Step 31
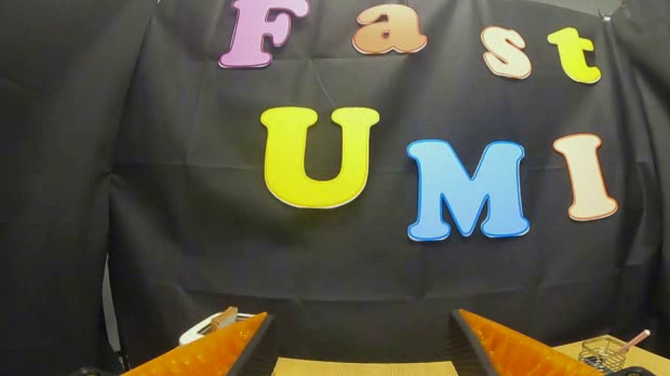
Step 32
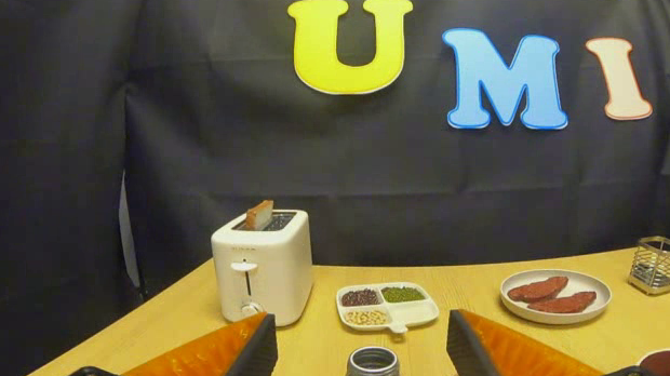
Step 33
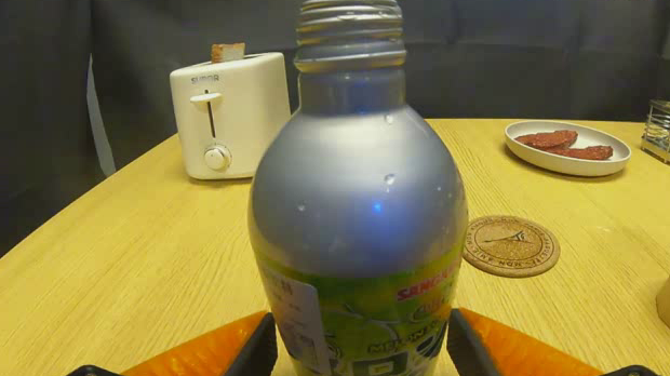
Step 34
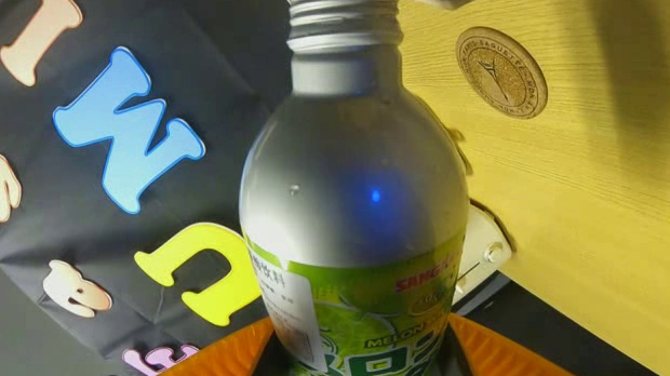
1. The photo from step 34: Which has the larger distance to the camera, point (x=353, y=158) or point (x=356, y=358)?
Point (x=356, y=358) is the more distant one.
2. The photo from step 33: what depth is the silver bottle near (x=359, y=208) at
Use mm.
Close to 80 millimeters.
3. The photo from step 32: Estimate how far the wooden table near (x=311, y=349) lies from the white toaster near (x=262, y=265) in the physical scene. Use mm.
146 millimeters or so.
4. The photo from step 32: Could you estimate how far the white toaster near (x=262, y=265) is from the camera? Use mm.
I'd estimate 456 millimeters.
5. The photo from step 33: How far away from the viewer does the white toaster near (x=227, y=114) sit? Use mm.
That's 382 millimeters.
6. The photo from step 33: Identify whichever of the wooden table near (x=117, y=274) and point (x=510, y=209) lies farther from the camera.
Point (x=510, y=209) lies farther out.
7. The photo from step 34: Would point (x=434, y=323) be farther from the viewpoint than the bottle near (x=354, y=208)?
yes
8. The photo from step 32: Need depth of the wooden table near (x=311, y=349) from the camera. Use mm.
It's about 428 millimeters away.
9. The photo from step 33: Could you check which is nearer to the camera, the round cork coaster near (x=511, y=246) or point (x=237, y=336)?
point (x=237, y=336)
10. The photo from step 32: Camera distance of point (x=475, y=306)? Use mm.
Its depth is about 520 millimeters.
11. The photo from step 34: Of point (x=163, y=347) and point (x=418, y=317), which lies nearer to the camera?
Point (x=418, y=317) is nearer.
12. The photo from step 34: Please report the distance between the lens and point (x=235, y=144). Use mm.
It's 764 millimeters away.
